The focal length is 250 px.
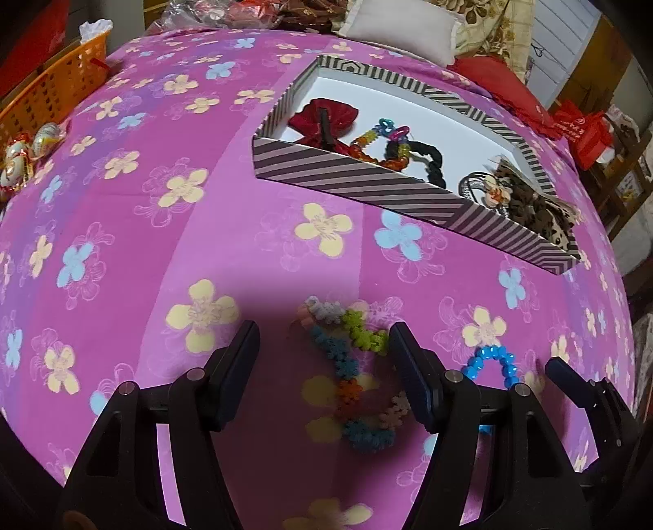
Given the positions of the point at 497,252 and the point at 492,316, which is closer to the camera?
the point at 492,316

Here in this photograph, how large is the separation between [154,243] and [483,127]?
16.46 inches

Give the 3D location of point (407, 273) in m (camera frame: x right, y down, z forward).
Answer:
(0.055, 0.005, 0.156)

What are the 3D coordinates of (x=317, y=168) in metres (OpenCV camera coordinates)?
(-0.003, -0.063, 0.153)

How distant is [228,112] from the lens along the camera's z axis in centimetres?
20.8

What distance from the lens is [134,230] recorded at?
0.450 ft

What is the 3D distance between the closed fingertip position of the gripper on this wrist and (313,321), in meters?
0.008

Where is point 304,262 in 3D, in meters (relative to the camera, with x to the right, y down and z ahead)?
(-0.011, -0.003, 0.148)

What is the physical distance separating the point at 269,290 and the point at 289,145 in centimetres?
8.7

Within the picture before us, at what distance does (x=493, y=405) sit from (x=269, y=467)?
10.5 centimetres

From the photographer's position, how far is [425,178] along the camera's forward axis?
0.20 metres

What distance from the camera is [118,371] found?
0.10 meters

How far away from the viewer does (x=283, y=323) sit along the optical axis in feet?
0.43

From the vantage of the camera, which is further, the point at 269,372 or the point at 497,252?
the point at 497,252

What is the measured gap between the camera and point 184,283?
12.9cm

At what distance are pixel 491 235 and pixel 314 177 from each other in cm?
14.6

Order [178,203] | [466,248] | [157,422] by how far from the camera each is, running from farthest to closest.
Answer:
[466,248] > [178,203] > [157,422]

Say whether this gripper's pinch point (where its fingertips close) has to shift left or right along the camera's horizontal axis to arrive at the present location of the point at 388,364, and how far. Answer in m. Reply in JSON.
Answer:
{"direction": "right", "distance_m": 0.036}

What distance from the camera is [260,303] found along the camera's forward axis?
0.13 m

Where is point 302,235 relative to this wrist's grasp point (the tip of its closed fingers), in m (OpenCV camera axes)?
(-0.013, -0.055, 0.025)

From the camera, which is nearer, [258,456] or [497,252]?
[258,456]

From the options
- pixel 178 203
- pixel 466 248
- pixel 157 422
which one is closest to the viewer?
pixel 157 422

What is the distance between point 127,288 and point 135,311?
1.7cm

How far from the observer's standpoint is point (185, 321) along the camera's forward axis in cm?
12.0

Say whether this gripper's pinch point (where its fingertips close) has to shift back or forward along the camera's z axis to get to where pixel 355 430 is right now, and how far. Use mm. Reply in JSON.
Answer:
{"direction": "back", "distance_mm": 25}

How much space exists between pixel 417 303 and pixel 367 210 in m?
0.07

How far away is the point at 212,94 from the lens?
223mm
